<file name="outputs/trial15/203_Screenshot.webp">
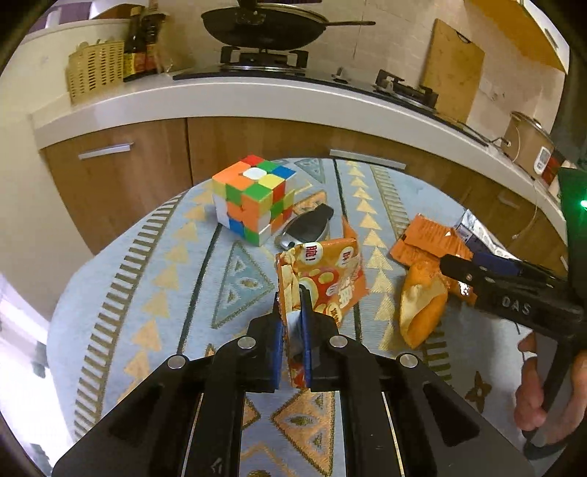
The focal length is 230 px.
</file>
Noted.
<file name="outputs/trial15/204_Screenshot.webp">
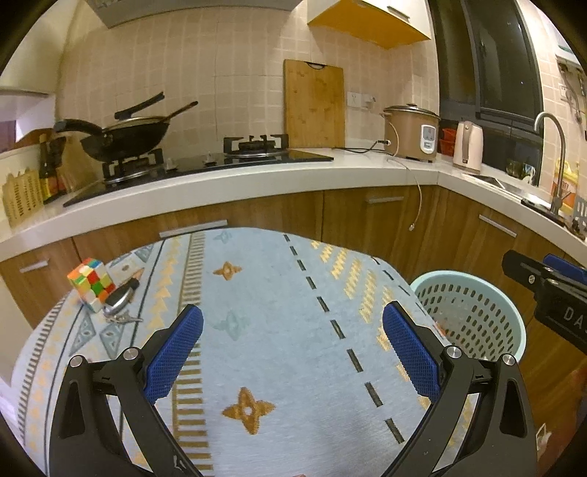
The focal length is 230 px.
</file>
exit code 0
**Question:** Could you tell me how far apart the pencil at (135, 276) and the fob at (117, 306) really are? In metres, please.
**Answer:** 0.079 metres

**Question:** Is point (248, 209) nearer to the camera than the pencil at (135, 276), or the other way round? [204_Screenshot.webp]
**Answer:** the pencil at (135, 276)

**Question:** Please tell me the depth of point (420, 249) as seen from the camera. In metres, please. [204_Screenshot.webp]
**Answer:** 0.775 metres

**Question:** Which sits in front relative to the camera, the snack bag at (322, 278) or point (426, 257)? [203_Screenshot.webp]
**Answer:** the snack bag at (322, 278)

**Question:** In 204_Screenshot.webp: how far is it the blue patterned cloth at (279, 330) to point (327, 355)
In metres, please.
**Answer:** 0.057 metres

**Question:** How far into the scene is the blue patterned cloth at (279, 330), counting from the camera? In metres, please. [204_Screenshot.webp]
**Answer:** 0.222 metres

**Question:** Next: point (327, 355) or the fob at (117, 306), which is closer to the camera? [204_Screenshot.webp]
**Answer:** point (327, 355)

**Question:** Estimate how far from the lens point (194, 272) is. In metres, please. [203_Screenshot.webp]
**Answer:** 0.179 metres

